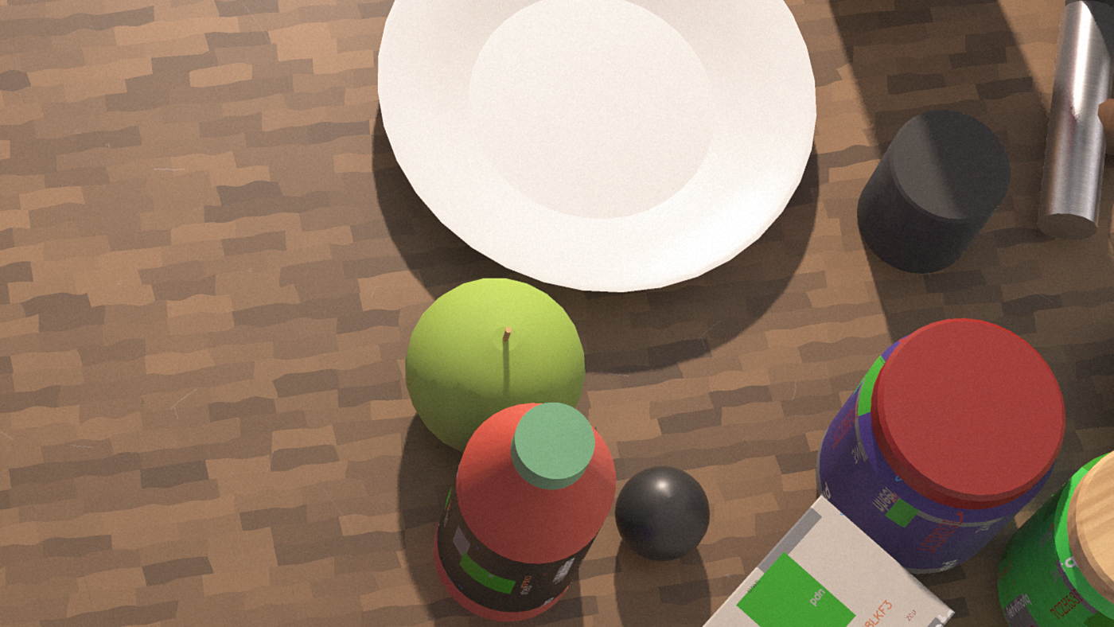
**Question:** Find the distance between the ball located at (662, 513) and the camera.
A) 0.59 m
B) 3.93 m
C) 2.09 m
D) 1.11 m
**Answer:** D

**Question:** what depth is the plate located at (600, 130) at
A) 0.69 m
B) 1.21 m
C) 0.22 m
D) 0.39 m
**Answer:** B

**Question:** So how far is the spot at (753, 254) from the jar located at (943, 442)?
A) 0.73 m
B) 0.35 m
C) 0.08 m
D) 0.16 m
**Answer:** D

**Question:** What is the distance between the camera and the bottle located at (523, 510)?
A) 1.02 m
B) 1.61 m
C) 0.64 m
D) 0.40 m
**Answer:** A

**Question:** Estimate the real-world distance between the bottle located at (523, 510) and the ball located at (662, 513).
A) 0.11 m
B) 0.07 m
**Answer:** A

